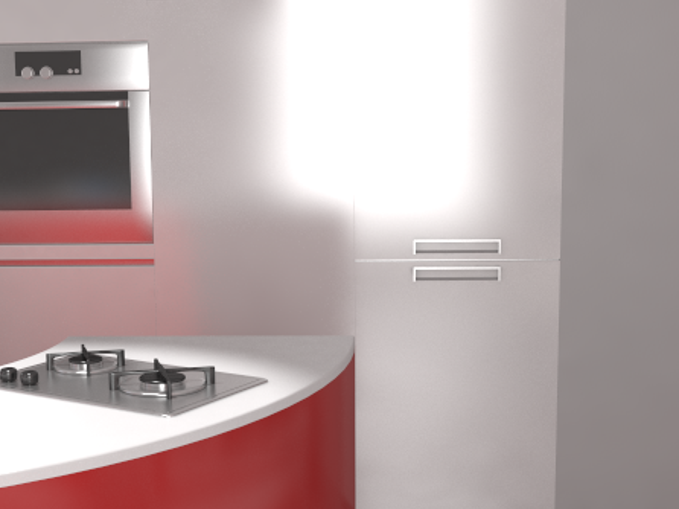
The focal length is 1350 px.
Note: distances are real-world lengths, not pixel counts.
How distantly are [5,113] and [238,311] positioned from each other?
0.91 m

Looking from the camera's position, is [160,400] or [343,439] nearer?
[160,400]

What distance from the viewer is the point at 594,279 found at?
159 inches

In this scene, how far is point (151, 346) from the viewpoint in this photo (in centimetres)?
272

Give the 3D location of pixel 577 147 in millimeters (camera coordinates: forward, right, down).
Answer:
(3973, 683, -308)

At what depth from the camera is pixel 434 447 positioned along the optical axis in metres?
4.10

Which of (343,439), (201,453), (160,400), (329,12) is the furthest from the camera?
(329,12)

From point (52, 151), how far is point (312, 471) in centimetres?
188

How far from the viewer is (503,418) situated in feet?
13.4

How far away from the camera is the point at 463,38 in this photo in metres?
3.93

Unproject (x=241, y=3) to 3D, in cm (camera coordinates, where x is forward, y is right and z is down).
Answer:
(392, -29, -72)

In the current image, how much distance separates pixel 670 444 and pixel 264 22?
1.73 meters

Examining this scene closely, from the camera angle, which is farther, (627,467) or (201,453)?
(627,467)

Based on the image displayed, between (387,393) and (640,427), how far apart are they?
0.75 metres

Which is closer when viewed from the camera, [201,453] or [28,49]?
[201,453]

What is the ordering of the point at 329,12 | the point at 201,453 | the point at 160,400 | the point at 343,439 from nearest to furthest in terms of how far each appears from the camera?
the point at 201,453 < the point at 160,400 < the point at 343,439 < the point at 329,12

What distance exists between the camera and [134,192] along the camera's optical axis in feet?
13.1

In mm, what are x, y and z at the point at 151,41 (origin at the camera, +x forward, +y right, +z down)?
(3934, -550, -621)

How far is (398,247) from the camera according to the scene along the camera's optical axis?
402 centimetres

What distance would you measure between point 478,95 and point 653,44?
507 millimetres

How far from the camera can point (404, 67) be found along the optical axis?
12.9 feet

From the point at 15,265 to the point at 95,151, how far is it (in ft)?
1.41

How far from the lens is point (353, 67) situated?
394cm
